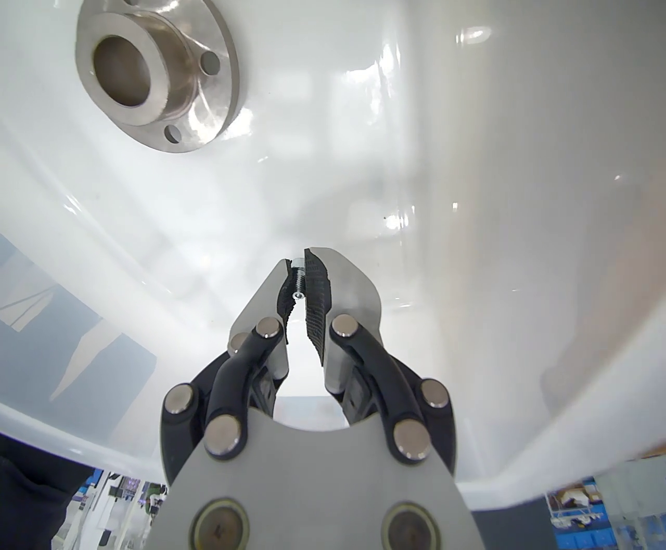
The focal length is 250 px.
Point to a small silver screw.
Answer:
(299, 280)

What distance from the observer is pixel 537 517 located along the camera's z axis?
0.566 meters

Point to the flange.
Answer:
(155, 73)

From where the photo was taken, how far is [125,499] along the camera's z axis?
342.6 cm

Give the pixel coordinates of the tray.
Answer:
[468, 156]
